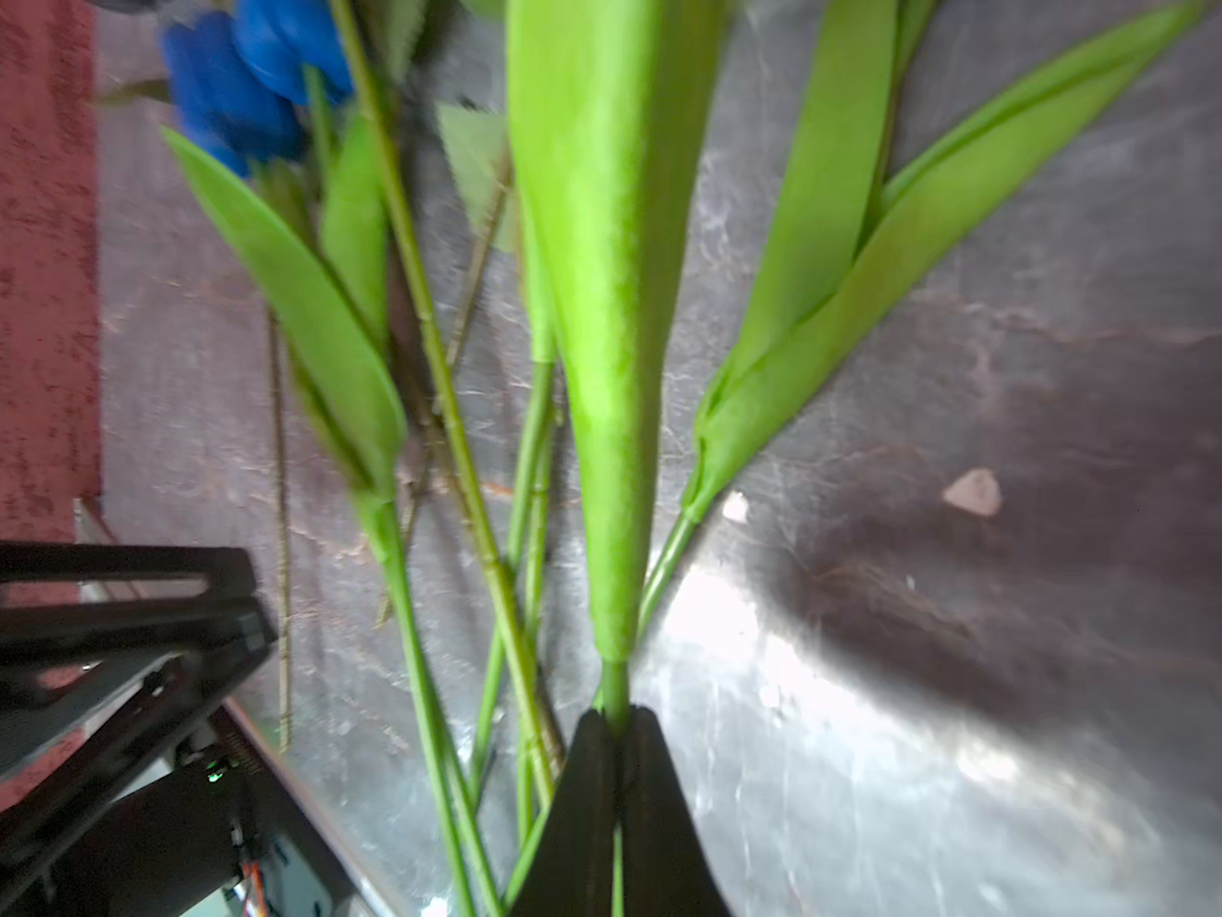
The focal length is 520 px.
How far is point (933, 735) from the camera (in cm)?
10.8
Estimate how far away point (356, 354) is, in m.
0.157
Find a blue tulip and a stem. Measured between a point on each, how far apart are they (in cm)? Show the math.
Blue tulip: at (282, 30), depth ≈ 14.8 cm
Stem: at (502, 590), depth ≈ 14.8 cm
Offset across the image ≈ 16.3 cm
Depth offset = 14.8 - 14.8 = 0.0 cm
Straight-line distance = sqrt(offset across the image^2 + depth offset^2) = sqrt(16.3^2 + 0.0^2) = 16.3 cm
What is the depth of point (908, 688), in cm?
11.0
